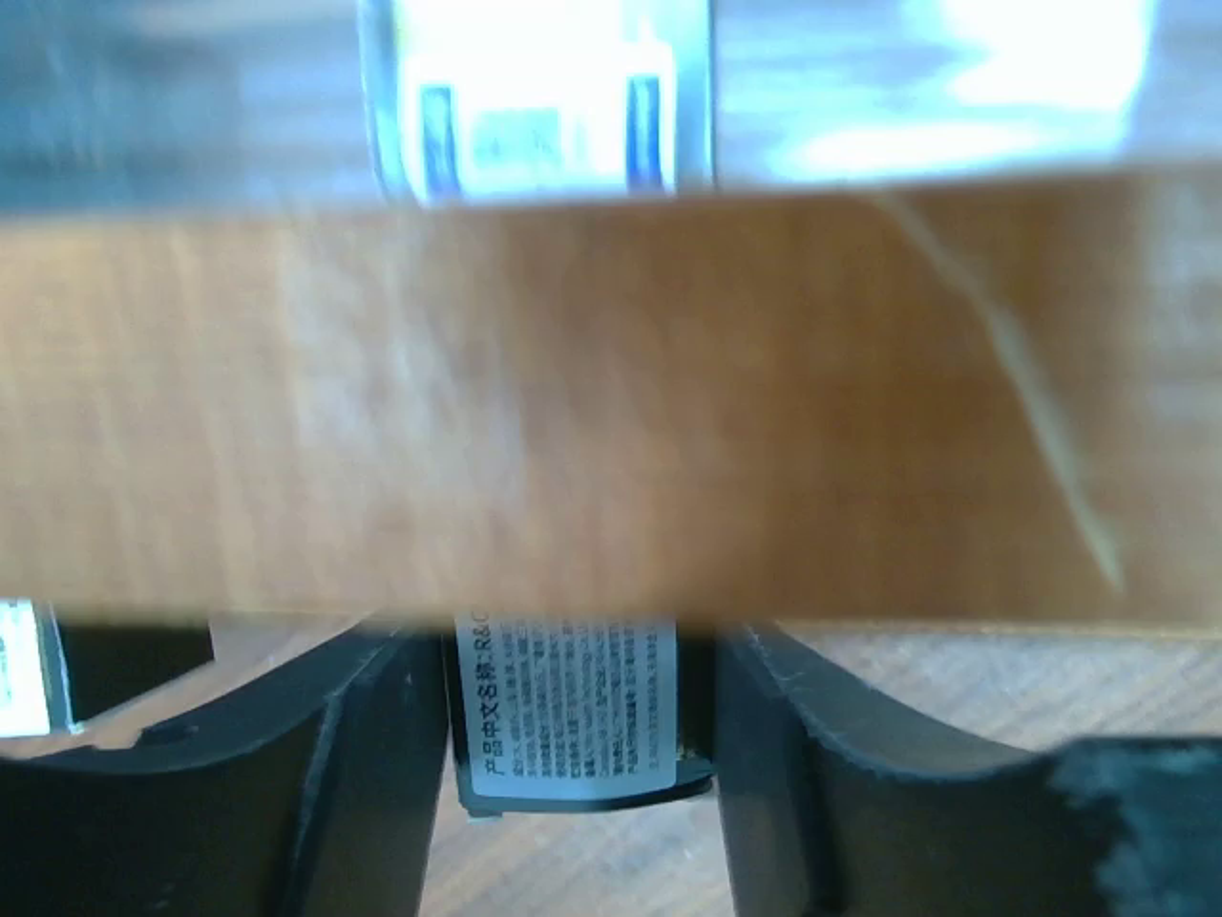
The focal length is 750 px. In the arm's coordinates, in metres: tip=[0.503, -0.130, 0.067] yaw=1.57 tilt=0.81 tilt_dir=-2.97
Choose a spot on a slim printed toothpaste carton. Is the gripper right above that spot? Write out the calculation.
Slim printed toothpaste carton: pixel (564, 711)
Spot straight below the gripper: (582, 587)
Offset right in the picture ≈ 0.003 m
Offset up in the picture ≈ -0.015 m
Picture right, in the arm's axes = (cos(yaw), sin(yaw)) = (cos(1.57), sin(1.57)) = (0.001, 1.000)
Picture up, in the arm's axes = (-sin(yaw), cos(yaw)) = (-1.000, 0.001)
Move = offset right * picture right + offset up * picture up = 0.003 * (0.001, 1.000) + (-0.015) * (-1.000, 0.001) = (0.015, 0.003) m
Goal = tip + move = (0.503, -0.130) + (0.015, 0.003) = (0.518, -0.127) m
Distance to move = sqrt(0.015^2 + 0.003^2) = 0.015 m
Lined up (within 0.02 m)? 0.015 < 0.02, so yes
